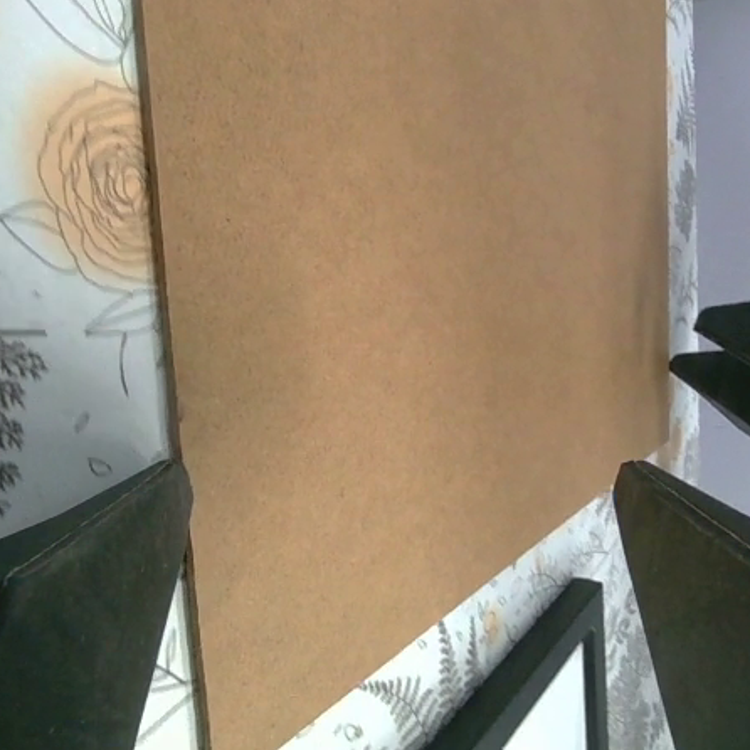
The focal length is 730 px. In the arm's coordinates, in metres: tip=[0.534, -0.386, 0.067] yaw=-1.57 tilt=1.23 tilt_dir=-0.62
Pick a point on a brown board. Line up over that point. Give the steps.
Brown board: pixel (407, 126)
Where the gripper would land: (254, 456)
Error right in the picture ≈ 0.059 m
Error up in the picture ≈ 0.096 m
Picture right, in the arm's axes = (cos(yaw), sin(yaw)) = (cos(-1.57), sin(-1.57)) = (0.001, -1.000)
Picture up, in the arm's axes = (-sin(yaw), cos(yaw)) = (1.000, 0.001)
Move = error right · picture right + error up · picture up = 0.059 · (0.001, -1.000) + 0.096 · (1.000, 0.001) = (0.096, -0.059) m
Goal = tip + move = (0.534, -0.386) + (0.096, -0.059) = (0.630, -0.445) m
Length of the move = √(0.096² + (-0.059)²) = 0.113 m
Lined up before the move (within 0.02 m)? 0.113 ≥ 0.02, so no
